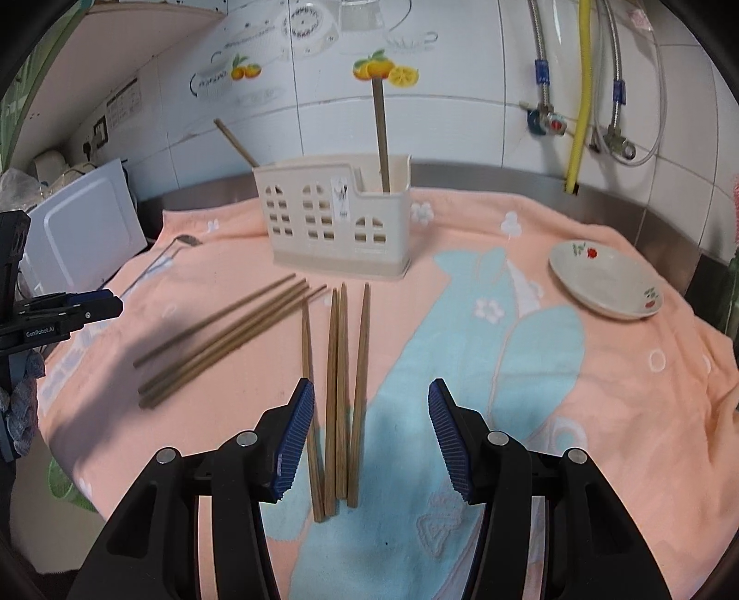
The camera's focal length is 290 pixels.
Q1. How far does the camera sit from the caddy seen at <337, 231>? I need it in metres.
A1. 0.318 metres or so.

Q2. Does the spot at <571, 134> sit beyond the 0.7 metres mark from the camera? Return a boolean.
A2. false

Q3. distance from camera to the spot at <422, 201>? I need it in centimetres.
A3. Approximately 41.2 centimetres.

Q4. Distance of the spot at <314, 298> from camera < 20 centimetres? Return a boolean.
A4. false

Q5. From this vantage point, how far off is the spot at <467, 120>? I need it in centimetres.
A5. Its depth is about 33.9 centimetres.

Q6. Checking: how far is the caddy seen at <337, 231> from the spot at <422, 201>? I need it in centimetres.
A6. They're about 17.1 centimetres apart.

